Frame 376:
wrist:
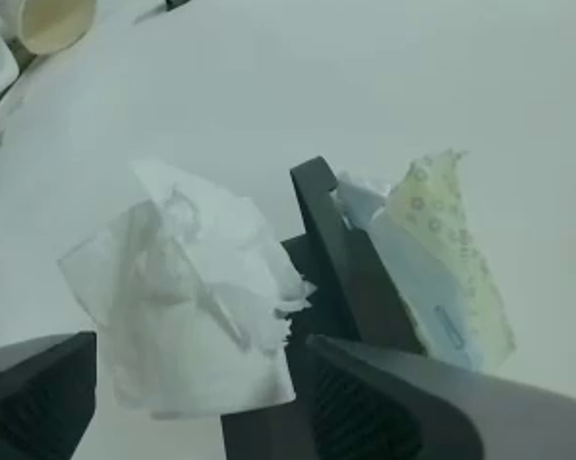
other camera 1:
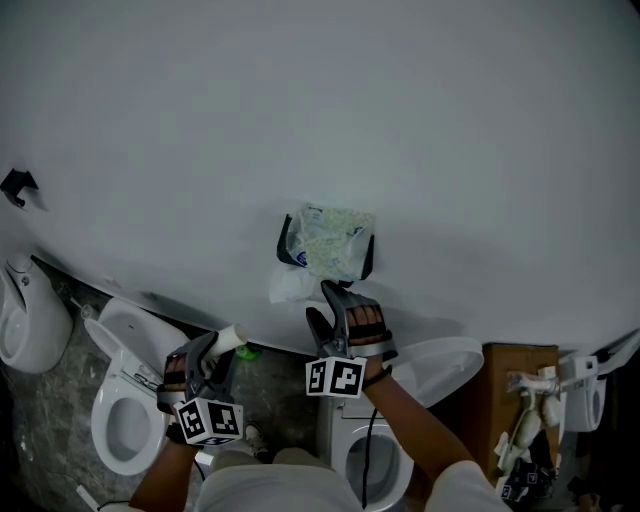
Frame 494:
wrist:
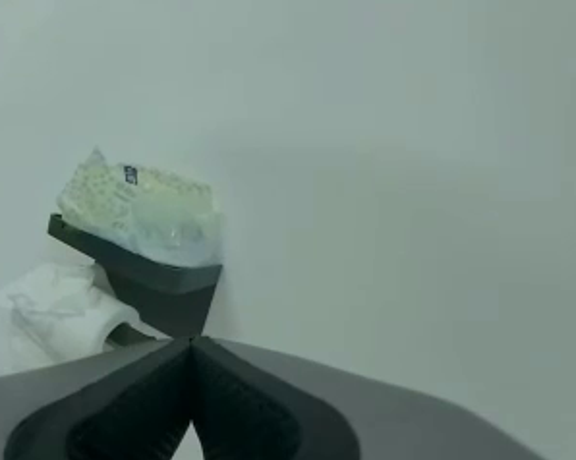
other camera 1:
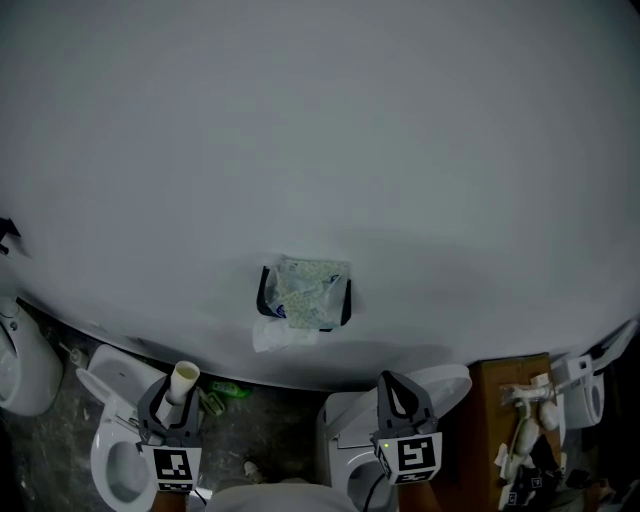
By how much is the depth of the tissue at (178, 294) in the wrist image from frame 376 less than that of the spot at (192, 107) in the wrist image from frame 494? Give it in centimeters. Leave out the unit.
19.4
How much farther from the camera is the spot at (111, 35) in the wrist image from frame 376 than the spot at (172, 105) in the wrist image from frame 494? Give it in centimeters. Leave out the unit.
48.6
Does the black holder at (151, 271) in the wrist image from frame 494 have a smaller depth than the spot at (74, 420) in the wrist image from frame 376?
No.
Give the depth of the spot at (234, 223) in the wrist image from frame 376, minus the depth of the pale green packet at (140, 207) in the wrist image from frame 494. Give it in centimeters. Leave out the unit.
-9.1
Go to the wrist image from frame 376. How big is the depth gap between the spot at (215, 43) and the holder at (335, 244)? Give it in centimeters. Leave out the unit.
36.7
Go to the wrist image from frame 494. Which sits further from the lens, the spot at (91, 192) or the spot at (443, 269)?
spot at (443, 269)
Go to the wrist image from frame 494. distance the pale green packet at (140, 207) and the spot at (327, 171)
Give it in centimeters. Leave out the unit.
17.8
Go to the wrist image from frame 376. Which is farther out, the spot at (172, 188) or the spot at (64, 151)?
spot at (64, 151)
